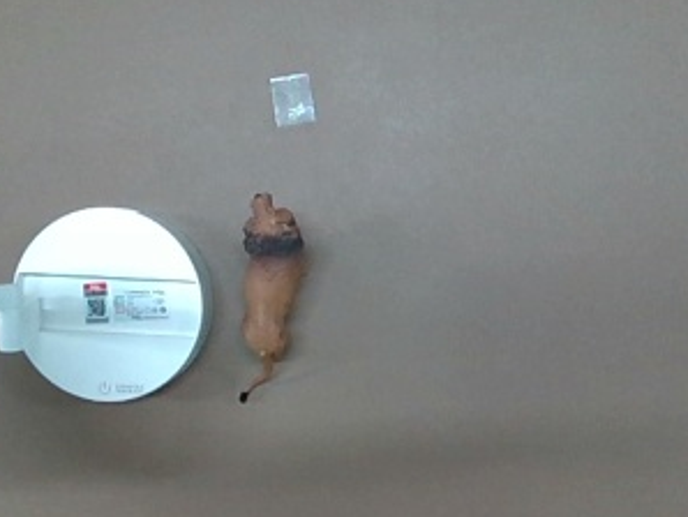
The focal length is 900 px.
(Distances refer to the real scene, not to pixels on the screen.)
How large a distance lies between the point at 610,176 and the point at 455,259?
10.5 centimetres

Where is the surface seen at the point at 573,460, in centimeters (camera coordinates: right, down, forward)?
(14.4, 12.8, 56.0)

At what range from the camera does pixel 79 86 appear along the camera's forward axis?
1.860 feet

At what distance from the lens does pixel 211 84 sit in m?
0.56

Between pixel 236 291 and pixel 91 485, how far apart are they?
16.1 centimetres

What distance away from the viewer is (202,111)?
56.5cm

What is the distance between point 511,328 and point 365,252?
102 millimetres

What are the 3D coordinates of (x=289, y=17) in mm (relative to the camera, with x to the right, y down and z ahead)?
(-34, -146, 562)

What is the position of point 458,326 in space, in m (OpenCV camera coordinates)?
(0.071, 0.043, 0.561)

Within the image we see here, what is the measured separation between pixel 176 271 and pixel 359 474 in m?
0.17

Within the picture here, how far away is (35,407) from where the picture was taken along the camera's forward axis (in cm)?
57.1

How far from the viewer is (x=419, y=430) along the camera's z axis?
0.56 m

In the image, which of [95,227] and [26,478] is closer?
[95,227]

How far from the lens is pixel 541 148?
21.98 inches

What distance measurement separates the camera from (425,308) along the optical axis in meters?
0.56

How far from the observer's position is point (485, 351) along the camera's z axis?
56.1 centimetres

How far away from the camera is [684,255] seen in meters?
0.56

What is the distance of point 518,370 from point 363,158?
6.43 inches
